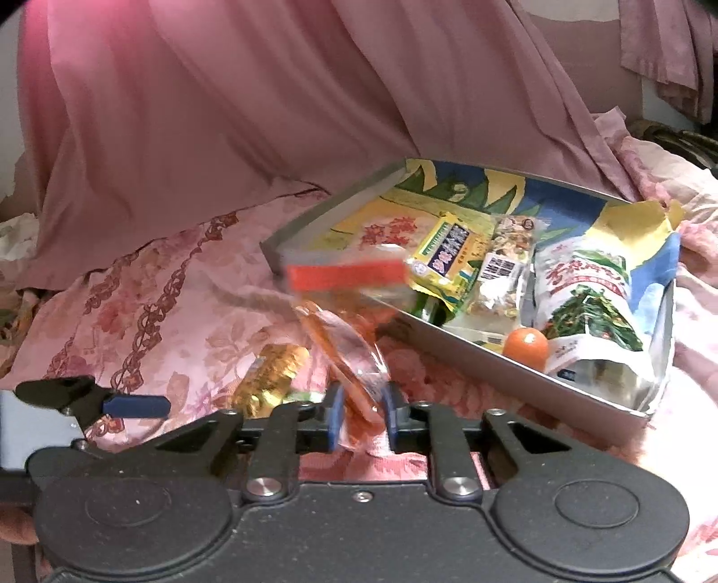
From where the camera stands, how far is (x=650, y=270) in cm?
21.0

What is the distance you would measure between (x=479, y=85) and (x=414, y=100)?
0.111m

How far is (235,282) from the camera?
0.335 m

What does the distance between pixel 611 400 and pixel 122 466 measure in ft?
0.695

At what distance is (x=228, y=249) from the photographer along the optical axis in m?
0.392

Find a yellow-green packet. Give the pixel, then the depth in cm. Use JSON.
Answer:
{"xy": [444, 256], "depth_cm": 25.3}

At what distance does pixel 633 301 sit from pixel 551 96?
0.367m

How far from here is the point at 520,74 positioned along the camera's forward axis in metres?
0.369

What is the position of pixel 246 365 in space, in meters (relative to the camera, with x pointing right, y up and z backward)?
(-0.093, -0.045, -0.253)

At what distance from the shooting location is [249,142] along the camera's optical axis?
533 mm

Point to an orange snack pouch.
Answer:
[347, 359]

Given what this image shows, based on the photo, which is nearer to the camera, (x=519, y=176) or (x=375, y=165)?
(x=519, y=176)

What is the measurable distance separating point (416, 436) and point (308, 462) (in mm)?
120

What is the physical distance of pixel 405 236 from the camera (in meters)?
0.300

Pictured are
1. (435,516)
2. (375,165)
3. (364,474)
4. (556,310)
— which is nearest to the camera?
(435,516)

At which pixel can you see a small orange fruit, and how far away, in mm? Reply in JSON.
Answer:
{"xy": [525, 345], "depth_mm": 175}

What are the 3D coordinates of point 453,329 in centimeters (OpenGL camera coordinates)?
(6.1, -1.3, -22.1)

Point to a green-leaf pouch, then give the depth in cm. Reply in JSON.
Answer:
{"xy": [592, 296], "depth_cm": 18.2}

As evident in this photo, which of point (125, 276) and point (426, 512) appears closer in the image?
point (426, 512)

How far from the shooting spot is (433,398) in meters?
0.209

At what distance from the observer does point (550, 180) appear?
1.031ft
